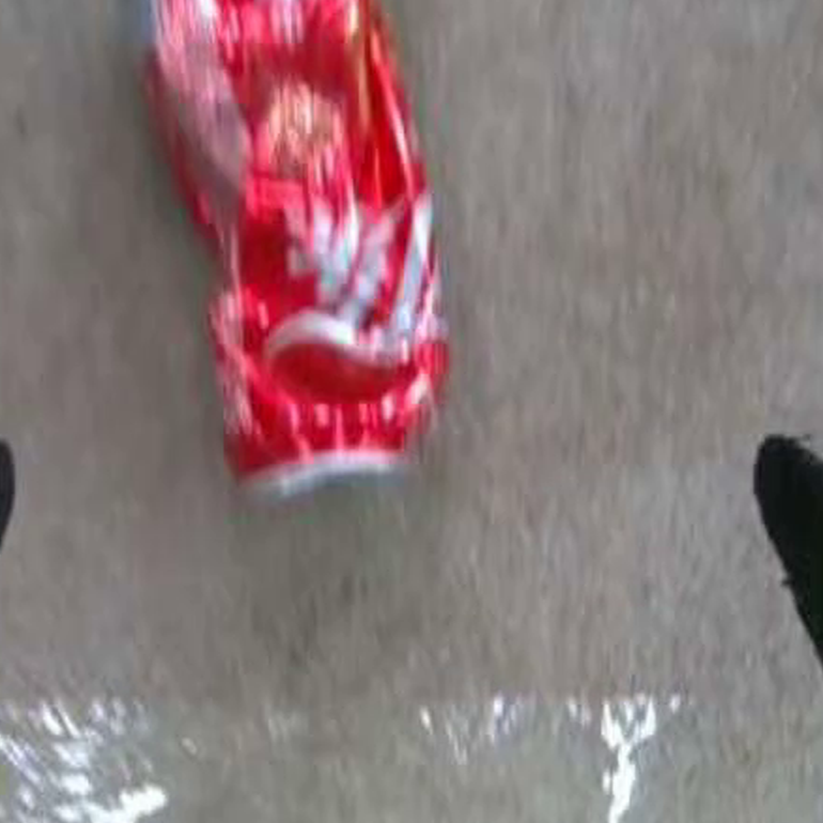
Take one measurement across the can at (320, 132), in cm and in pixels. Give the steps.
Real size ≈ 6.3 cm
Endpoints: (172, 165), (410, 113)
Size in pixels = √((410 - 172)² + (165 - 113)²) = 244 px
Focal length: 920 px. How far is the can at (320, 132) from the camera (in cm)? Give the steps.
Depth = focal length × real size / size in pixels = 920 × 6.3 / 244 = 23.8 cm
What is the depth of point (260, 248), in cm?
22.7
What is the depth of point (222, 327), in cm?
23.3
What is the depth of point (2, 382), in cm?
27.8
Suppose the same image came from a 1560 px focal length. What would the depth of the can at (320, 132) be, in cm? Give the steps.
Depth = focal length × real size / size in pixels = 1560 × 6.3 / 244 = 40.3 cm
